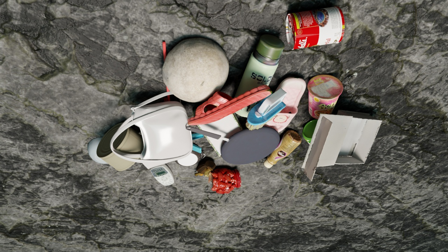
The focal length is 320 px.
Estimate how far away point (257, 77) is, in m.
0.83
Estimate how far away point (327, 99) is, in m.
0.90
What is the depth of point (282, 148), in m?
1.08
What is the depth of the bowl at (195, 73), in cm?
81.8
